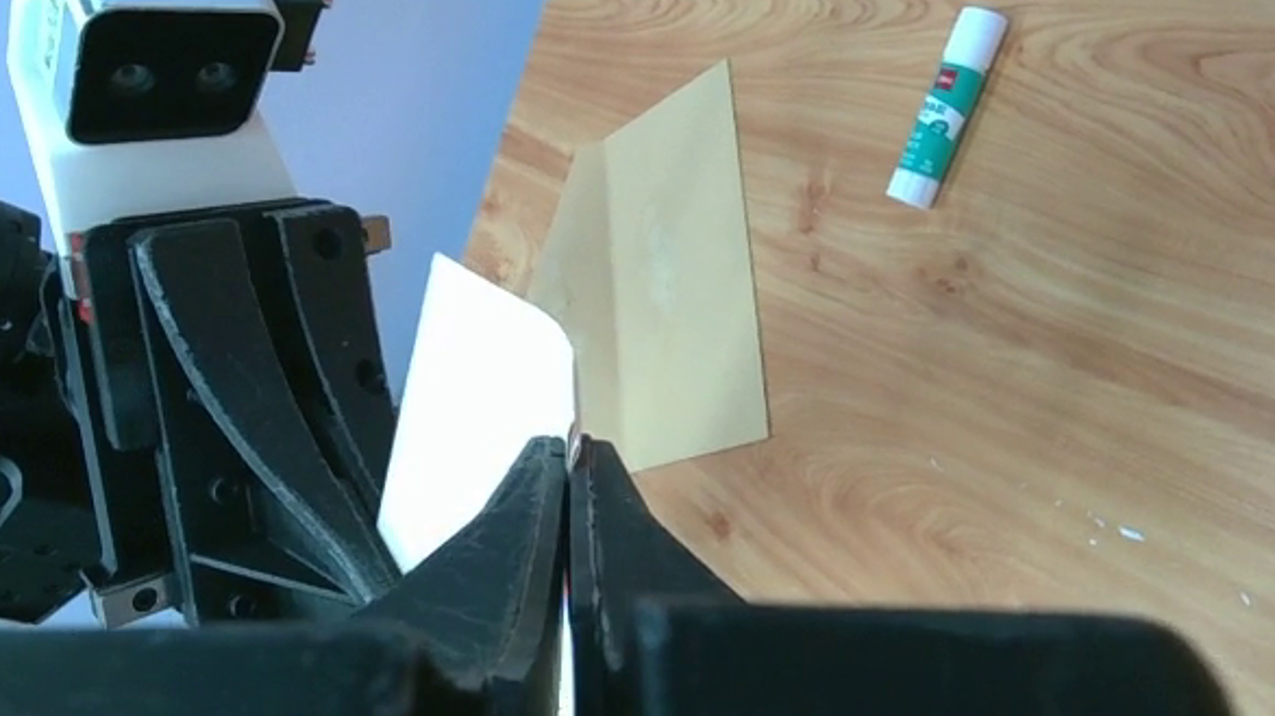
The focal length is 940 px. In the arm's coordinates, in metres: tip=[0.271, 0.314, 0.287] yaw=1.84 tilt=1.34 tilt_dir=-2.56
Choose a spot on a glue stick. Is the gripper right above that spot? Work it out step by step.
Glue stick: pixel (978, 33)
Spot straight below the gripper: (1210, 550)
Offset right in the image ≈ -0.039 m
Offset up in the image ≈ 0.213 m
Image right, in the arm's axes = (cos(yaw), sin(yaw)) = (cos(1.84), sin(1.84)) = (-0.266, 0.964)
Image up, in the arm's axes = (-sin(yaw), cos(yaw)) = (-0.964, -0.266)
Move = offset right · image right + offset up · image up = -0.039 · (-0.266, 0.964) + 0.213 · (-0.964, -0.266) = (-0.195, -0.094) m
Target = tip + move = (0.271, 0.314) + (-0.195, -0.094) = (0.076, 0.220) m
Distance to move = √((-0.195)² + (-0.094)²) = 0.216 m
Lined up (within 0.02 m)? 0.216 ≥ 0.02, so no
